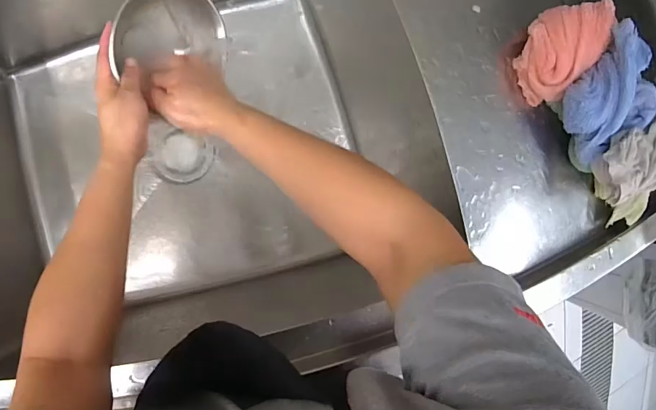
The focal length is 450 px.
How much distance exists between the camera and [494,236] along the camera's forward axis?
1.574ft

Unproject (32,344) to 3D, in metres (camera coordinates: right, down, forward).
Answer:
(-0.216, 0.113, 0.274)

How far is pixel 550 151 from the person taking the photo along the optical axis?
1.636ft

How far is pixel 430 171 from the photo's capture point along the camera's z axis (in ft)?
1.720

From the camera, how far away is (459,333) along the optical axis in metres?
0.232

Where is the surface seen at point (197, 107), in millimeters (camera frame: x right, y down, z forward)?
(-122, -93, 405)

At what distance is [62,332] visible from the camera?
0.283 m

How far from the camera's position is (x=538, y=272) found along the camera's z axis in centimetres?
48.9

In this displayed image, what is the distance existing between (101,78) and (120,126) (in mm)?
60

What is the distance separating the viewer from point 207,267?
78.4 centimetres

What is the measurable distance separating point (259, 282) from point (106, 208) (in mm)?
499

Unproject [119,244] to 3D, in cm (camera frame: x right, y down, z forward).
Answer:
(-17.8, 3.6, 35.5)

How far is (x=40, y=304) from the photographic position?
290 millimetres

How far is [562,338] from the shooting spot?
161.3cm
